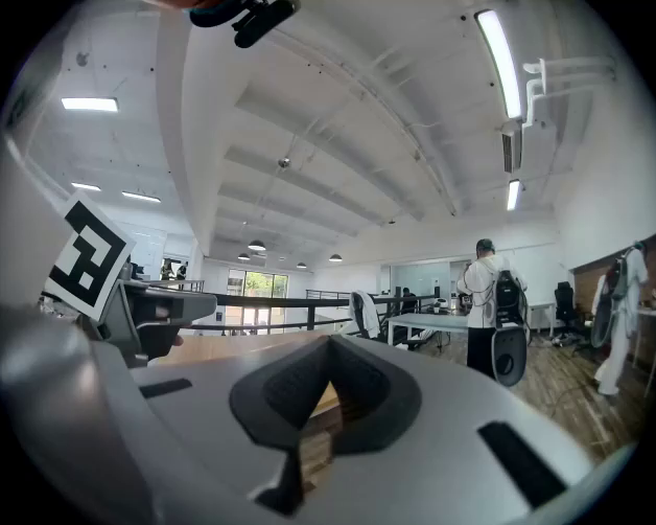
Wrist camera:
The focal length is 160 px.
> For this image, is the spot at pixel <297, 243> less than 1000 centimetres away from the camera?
Yes
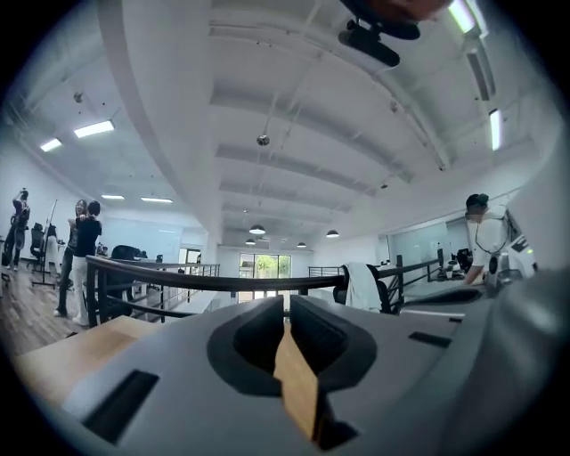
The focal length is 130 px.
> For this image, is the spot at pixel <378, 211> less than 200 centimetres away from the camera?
No
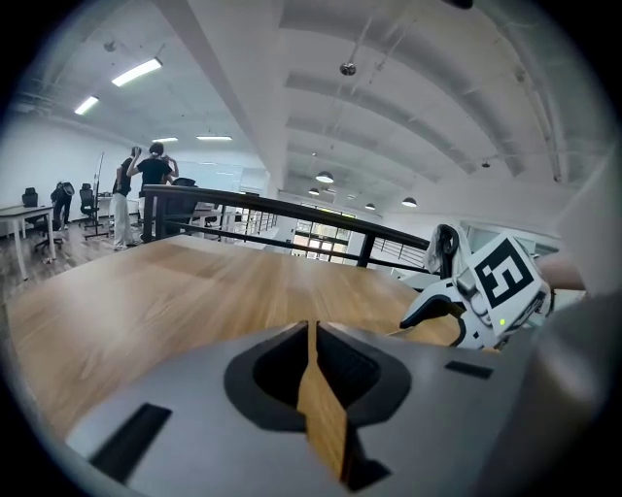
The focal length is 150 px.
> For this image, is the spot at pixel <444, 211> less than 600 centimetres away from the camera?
Yes
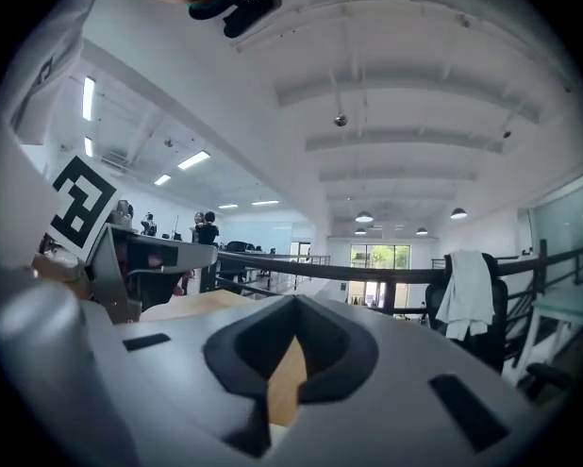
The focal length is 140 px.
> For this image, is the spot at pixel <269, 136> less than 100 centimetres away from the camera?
No
